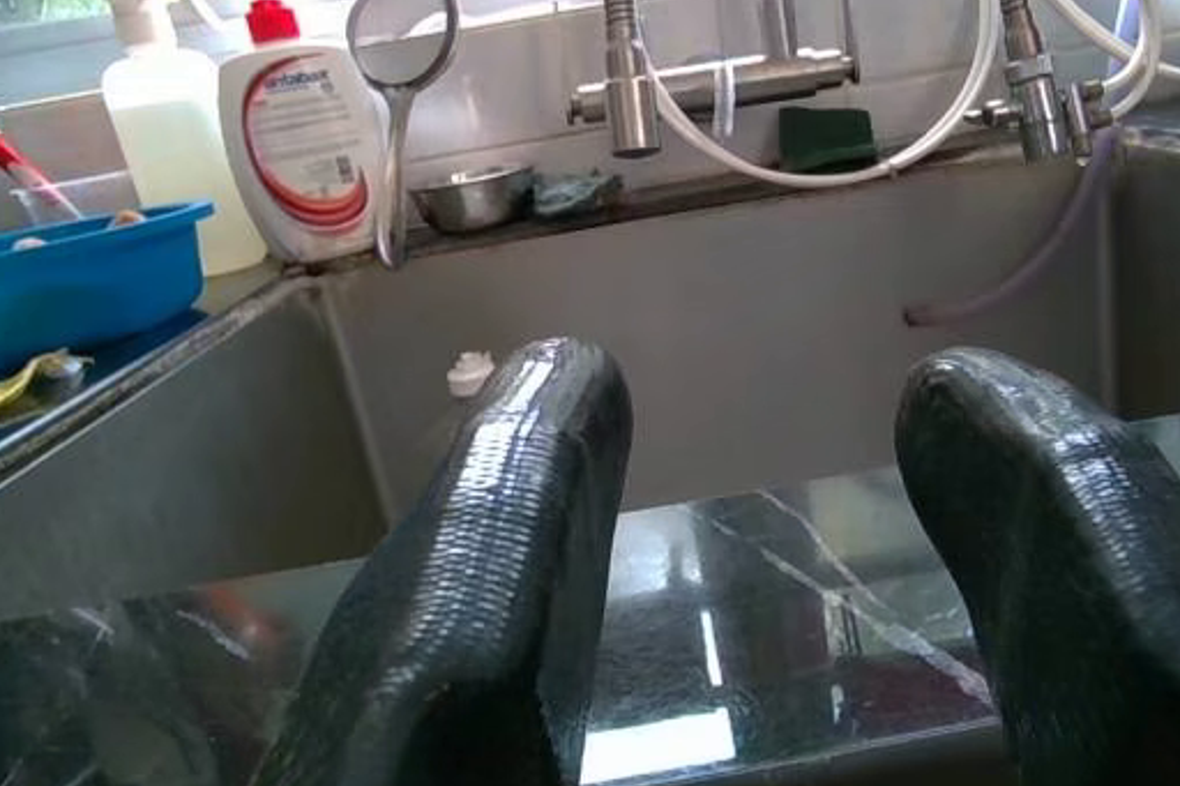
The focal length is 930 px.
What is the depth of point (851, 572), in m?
0.157
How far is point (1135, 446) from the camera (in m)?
0.072
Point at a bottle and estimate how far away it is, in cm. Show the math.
Position in the image: (160, 91)
Edges: (116, 128), (216, 101)
Size in the image = √((216 − 116)² + (128 − 101)²) = 104 px
Real size ≈ 6.7 cm
Depth = focal length × real size / size in the image = 930 × 6.7 / 104 = 59.9 cm
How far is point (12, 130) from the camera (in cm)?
60.0
